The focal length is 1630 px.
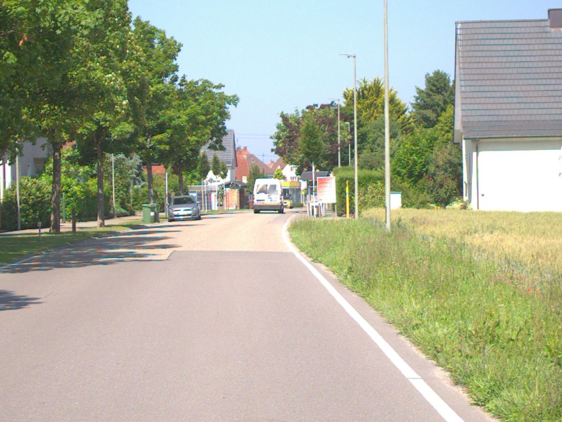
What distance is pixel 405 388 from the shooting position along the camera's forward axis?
12.6 meters

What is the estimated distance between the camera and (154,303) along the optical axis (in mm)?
21532

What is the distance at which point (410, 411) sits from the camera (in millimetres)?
11097

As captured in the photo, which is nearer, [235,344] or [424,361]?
[424,361]

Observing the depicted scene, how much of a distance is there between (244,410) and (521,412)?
190 centimetres

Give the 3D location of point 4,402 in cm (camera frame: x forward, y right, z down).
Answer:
(1167, -199, 137)

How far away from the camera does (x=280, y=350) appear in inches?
605

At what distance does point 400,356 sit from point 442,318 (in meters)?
2.14

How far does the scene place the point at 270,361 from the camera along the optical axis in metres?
14.4

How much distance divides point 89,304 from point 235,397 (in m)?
10.00

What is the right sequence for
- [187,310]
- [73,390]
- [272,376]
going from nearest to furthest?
[73,390]
[272,376]
[187,310]

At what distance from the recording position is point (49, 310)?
68.3ft

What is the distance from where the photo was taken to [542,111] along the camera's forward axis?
79.3 meters

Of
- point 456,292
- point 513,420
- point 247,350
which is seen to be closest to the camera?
point 513,420

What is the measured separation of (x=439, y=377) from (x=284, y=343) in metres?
3.12

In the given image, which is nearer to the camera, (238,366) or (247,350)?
(238,366)

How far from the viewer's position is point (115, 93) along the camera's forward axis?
4666 cm

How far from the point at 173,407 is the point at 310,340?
522 centimetres

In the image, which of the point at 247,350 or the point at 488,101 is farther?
the point at 488,101

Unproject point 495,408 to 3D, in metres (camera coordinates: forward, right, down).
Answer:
(11.22, 1.47, 1.34)

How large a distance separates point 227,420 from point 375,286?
13098 mm

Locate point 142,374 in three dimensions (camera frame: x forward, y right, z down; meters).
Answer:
(13.41, -1.14, 1.34)

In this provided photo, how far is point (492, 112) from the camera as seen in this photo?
79.4 m
